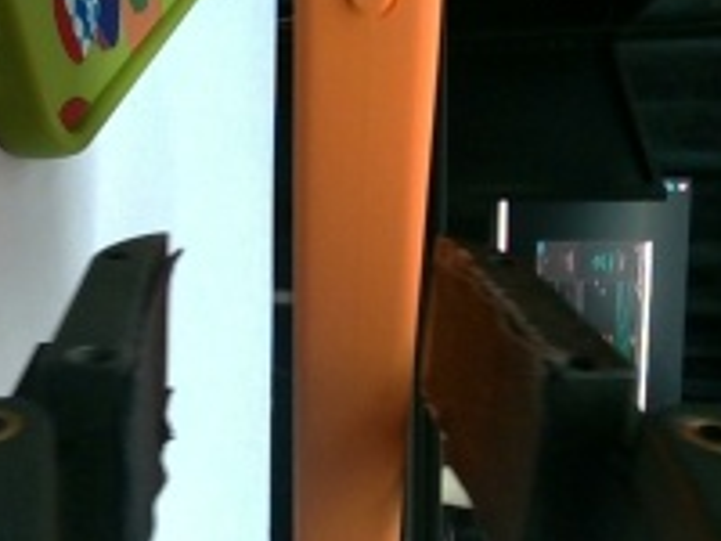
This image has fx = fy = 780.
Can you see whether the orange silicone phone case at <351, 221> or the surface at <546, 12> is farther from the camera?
The surface at <546, 12>.

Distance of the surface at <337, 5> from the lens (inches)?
3.3 in.

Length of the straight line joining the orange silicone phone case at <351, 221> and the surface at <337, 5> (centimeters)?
2.5 cm.

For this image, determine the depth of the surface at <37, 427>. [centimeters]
6.3 cm.

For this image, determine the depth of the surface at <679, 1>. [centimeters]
197.1 cm.

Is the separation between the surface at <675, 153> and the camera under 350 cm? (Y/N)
Y.

